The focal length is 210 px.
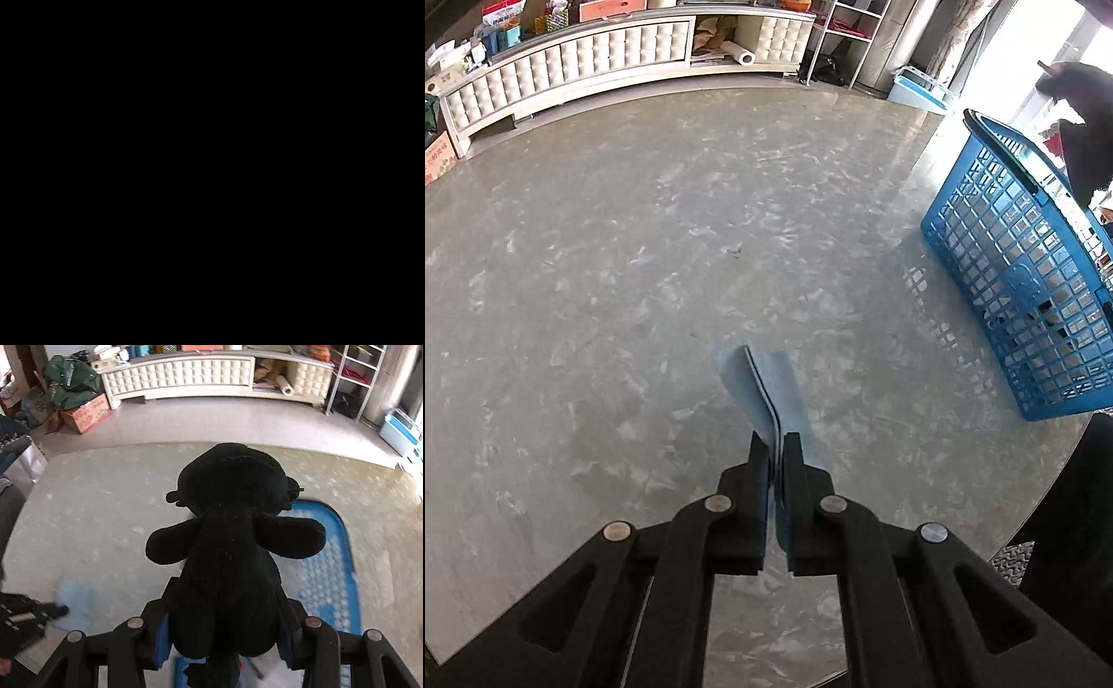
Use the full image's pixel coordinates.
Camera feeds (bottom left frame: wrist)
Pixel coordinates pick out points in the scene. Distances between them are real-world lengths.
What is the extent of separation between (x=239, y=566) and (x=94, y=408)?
5.700 feet

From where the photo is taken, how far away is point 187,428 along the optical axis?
1.259 m

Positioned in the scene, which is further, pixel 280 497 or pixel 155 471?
pixel 155 471

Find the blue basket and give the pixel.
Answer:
[334, 603]

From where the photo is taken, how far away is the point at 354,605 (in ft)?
0.521

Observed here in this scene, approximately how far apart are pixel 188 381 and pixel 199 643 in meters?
1.647

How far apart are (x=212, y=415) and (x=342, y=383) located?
47.26 inches

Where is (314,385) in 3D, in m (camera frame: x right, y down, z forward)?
(0.758, -1.016, 1.259)

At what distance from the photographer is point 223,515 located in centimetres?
10.0

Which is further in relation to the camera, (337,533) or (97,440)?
(97,440)

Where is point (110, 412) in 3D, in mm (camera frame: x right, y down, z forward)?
(-840, -867, 1477)

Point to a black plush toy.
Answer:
[233, 562]

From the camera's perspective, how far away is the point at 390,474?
0.438 meters

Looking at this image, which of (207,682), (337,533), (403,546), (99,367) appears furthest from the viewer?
(99,367)

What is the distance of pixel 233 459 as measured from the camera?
10.6 cm

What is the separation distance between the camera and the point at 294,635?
6.4cm

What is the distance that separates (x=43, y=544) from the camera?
1.184 feet

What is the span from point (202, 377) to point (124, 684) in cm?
164.9

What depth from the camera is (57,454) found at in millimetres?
1247
